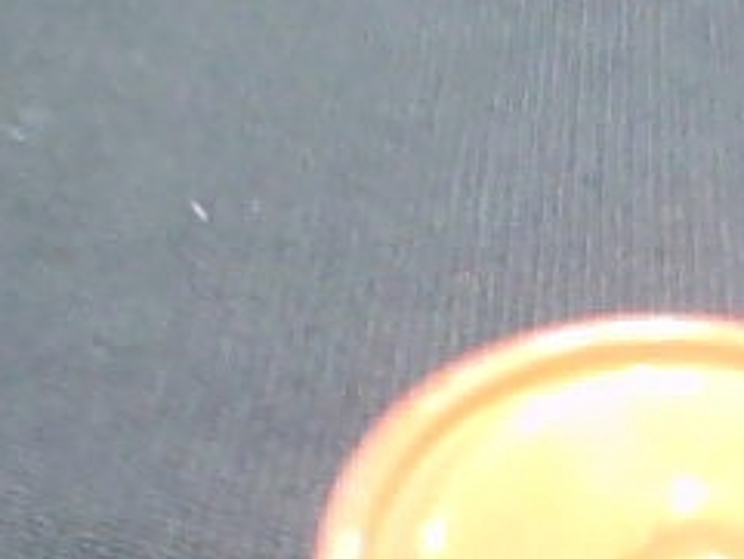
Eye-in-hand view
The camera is 14.4 cm above the work surface.
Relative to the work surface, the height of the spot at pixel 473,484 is 7.7 cm.
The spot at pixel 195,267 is 0.0 cm above the work surface.
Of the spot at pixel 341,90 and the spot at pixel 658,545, the spot at pixel 658,545 is higher.
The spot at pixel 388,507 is 7.6 cm above the work surface.
